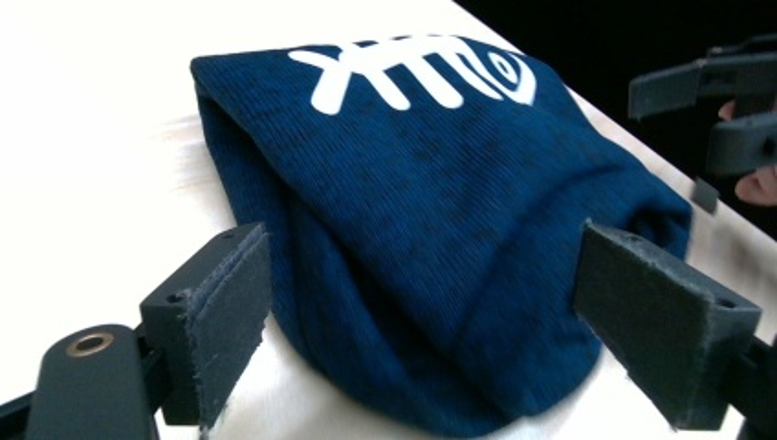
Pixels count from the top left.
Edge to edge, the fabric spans 6.6 in.
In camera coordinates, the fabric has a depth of 5.5 in.
